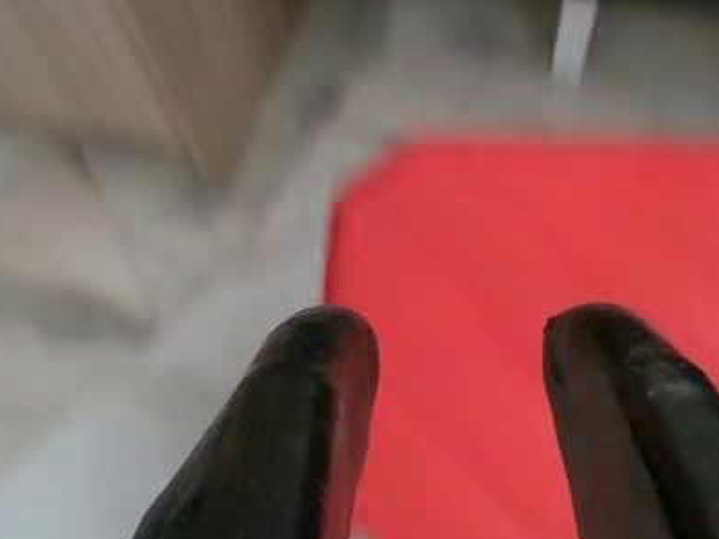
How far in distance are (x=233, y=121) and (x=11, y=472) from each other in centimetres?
44.4

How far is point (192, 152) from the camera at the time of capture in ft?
2.676

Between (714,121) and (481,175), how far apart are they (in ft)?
2.163

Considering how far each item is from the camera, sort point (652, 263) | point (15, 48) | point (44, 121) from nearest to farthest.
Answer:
point (652, 263), point (15, 48), point (44, 121)

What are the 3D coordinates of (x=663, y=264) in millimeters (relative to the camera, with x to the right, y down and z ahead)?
(133, -2, 315)

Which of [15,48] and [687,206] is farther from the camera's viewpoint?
[15,48]

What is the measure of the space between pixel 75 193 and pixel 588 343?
3.017 feet

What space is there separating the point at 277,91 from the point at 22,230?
34.7cm

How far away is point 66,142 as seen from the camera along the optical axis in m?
0.958

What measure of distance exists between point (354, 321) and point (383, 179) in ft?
0.884

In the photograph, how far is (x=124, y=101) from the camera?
30.39 inches

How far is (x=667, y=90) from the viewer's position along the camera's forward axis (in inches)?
35.40

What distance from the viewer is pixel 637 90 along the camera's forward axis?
2.963 ft

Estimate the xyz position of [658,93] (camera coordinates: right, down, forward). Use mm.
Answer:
(372, -219, 898)

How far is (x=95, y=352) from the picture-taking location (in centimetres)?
82.9

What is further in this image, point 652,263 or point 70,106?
point 70,106

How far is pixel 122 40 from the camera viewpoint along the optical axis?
2.220ft

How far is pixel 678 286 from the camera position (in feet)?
1.013

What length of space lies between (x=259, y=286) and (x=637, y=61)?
0.555m

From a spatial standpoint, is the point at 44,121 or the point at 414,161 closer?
the point at 414,161

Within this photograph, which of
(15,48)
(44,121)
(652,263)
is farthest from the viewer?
(44,121)

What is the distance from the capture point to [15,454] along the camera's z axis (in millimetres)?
789

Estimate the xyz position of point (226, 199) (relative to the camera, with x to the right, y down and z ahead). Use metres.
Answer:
(-0.157, -0.082, 0.895)
